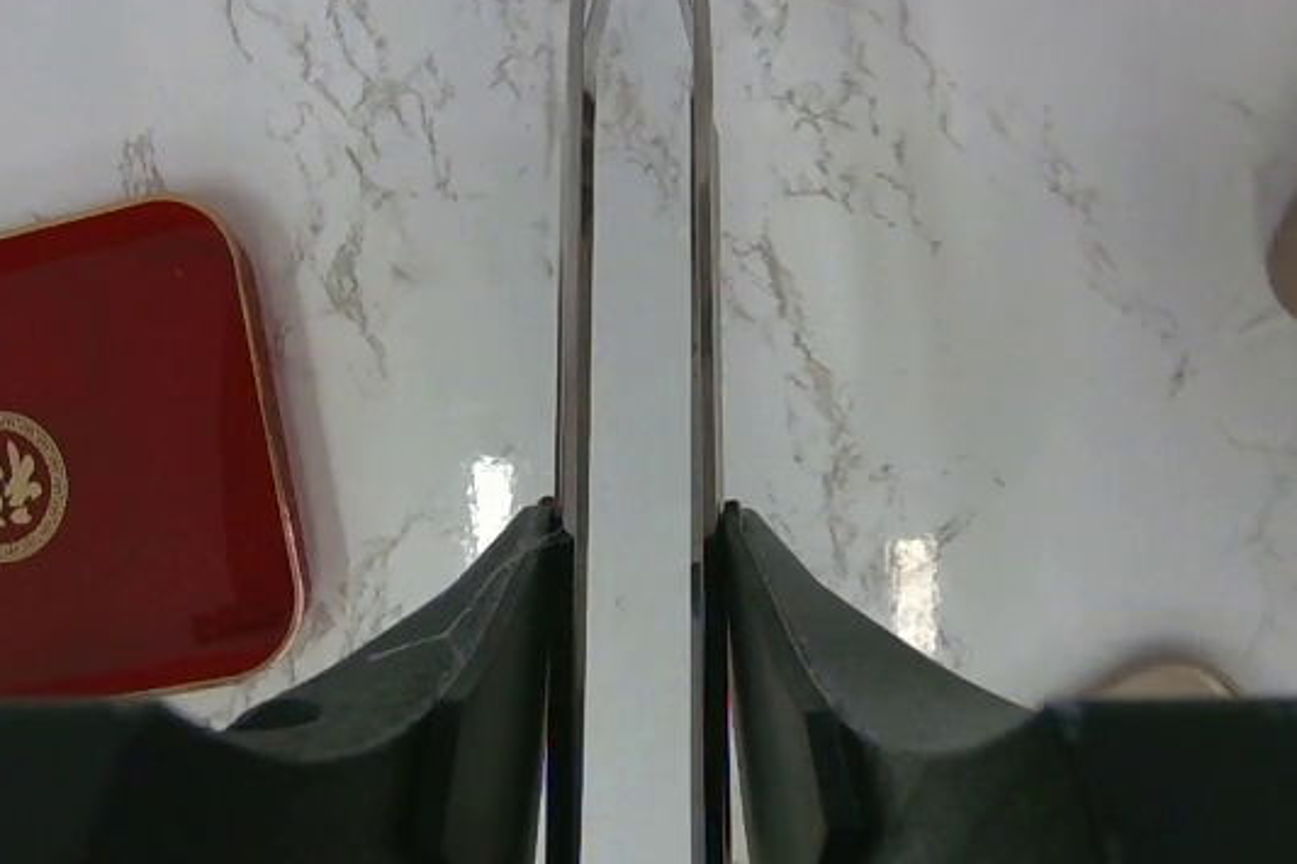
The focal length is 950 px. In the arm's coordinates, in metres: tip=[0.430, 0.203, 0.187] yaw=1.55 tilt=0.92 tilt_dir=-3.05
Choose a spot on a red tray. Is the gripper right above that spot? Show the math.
Red tray: at (88, 524)
Where the gripper would land: (714, 487)
Gap right in the image ≈ -0.228 m
Gap up in the image ≈ -0.015 m
Image right, in the arm's axes = (cos(yaw), sin(yaw)) = (cos(1.55), sin(1.55)) = (0.021, 1.000)
Image up, in the arm's axes = (-sin(yaw), cos(yaw)) = (-1.000, 0.021)
Move = gap right * image right + gap up * image up = -0.228 * (0.021, 1.000) + (-0.015) * (-1.000, 0.021) = (0.010, -0.228) m
Goal = tip + move = (0.430, 0.203) + (0.010, -0.228) = (0.440, -0.025) m
Length of the move = sqrt(0.010^2 + (-0.228)^2) = 0.228 m
Lined up (within 0.02 m)? 0.228 >= 0.02, so no
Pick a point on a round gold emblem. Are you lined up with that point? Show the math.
Round gold emblem: at (3, 487)
Where the gripper would land: (714, 487)
Gap right in the image ≈ -0.262 m
Gap up in the image ≈ -0.001 m
Image right, in the arm's axes = (cos(yaw), sin(yaw)) = (cos(1.55), sin(1.55)) = (0.021, 1.000)
Image up, in the arm's axes = (-sin(yaw), cos(yaw)) = (-1.000, 0.021)
Move = gap right * image right + gap up * image up = -0.262 * (0.021, 1.000) + (-0.001) * (-1.000, 0.021) = (-0.005, -0.262) m
Goal = tip + move = (0.430, 0.203) + (-0.005, -0.262) = (0.425, -0.059) m
Length of the move = sqrt((-0.005)^2 + (-0.262)^2) = 0.262 m
Lined up (within 0.02 m)? 0.262 >= 0.02, so no
